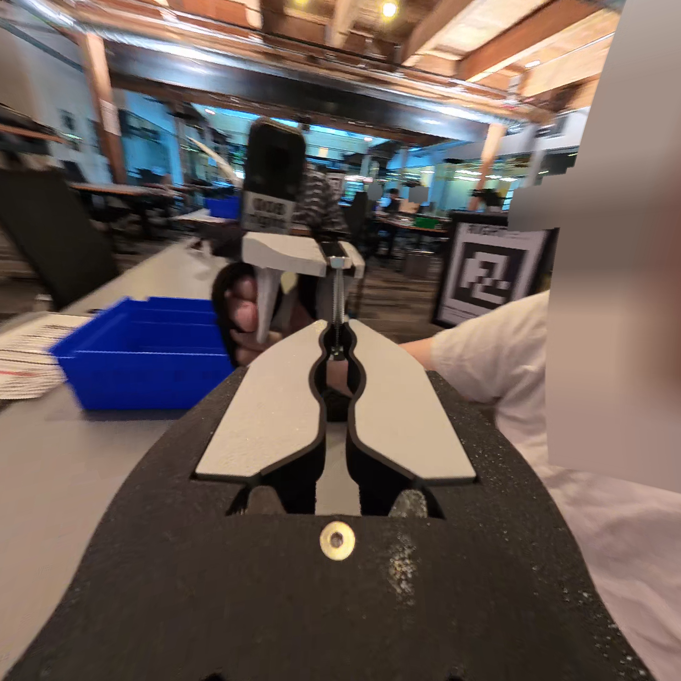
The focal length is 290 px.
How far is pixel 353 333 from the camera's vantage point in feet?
0.38

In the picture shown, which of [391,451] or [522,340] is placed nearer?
[391,451]

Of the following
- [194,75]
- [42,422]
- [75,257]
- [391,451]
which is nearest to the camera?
[391,451]

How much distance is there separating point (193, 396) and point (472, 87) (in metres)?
6.90

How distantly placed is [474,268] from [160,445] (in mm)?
799

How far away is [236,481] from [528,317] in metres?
0.37

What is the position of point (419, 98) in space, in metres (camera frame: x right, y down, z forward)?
(1.367, -4.207, 4.973)

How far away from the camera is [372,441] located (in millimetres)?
72

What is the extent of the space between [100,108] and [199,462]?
6983 mm

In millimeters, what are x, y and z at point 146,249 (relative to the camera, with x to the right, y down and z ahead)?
(-2775, -1300, 4083)

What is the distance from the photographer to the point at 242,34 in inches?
166.15

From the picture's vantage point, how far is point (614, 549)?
9.28 inches

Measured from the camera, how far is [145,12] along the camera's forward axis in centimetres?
394.4

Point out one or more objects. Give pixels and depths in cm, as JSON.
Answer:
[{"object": "bolt", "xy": [337, 294], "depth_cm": 12.5}]

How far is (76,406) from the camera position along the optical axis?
0.40 meters

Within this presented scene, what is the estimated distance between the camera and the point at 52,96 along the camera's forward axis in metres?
4.73

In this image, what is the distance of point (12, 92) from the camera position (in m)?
4.31

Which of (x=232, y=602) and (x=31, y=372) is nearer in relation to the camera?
(x=232, y=602)
